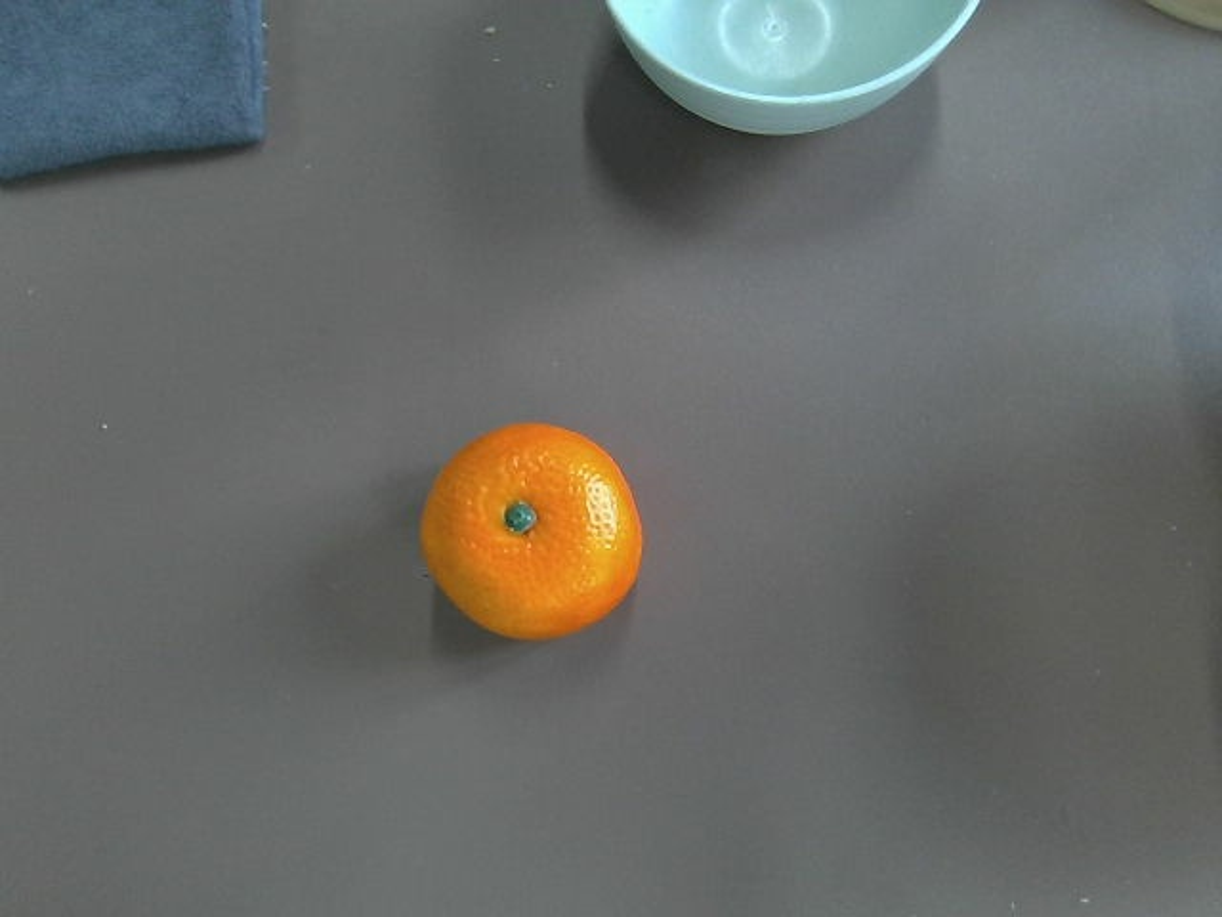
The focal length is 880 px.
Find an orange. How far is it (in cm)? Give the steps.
Position in the image: (531, 524)
Edge pixels: (483, 435), (579, 629)
Apparent span = √((579 - 483)² + (629 - 435)²) = 216 px
Actual span ≈ 6.8 cm
Distance = focal length × actual span / apparent span = 880 × 6.8 / 216 = 27.7 cm
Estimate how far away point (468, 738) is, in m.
0.312
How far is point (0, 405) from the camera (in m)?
0.348
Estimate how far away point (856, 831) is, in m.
0.297
